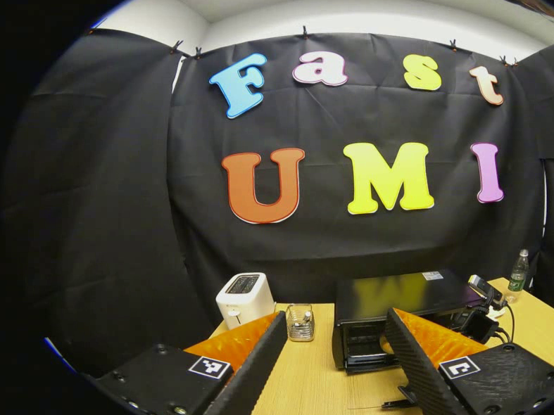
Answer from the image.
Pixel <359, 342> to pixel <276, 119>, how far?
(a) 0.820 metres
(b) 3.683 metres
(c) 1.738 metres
a
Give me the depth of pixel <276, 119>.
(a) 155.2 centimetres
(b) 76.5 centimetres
b
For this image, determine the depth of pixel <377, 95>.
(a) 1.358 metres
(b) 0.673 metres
b
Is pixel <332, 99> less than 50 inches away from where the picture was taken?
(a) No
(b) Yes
b
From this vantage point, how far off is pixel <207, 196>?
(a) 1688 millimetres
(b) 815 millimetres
b
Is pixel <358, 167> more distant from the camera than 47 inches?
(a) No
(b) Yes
a
